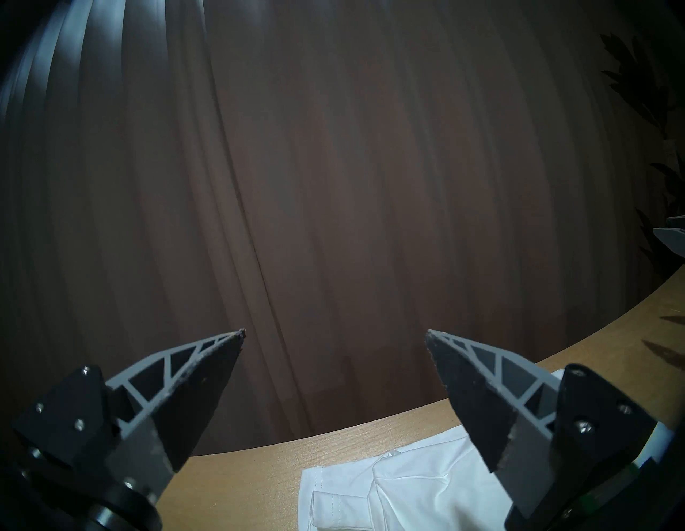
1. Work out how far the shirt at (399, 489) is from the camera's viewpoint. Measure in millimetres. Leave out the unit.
191
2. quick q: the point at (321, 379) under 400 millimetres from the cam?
No
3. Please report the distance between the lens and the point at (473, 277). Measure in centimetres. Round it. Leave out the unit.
84
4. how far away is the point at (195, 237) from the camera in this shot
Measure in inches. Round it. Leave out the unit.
31
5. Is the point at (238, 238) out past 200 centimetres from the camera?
No
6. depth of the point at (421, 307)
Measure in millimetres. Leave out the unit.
852
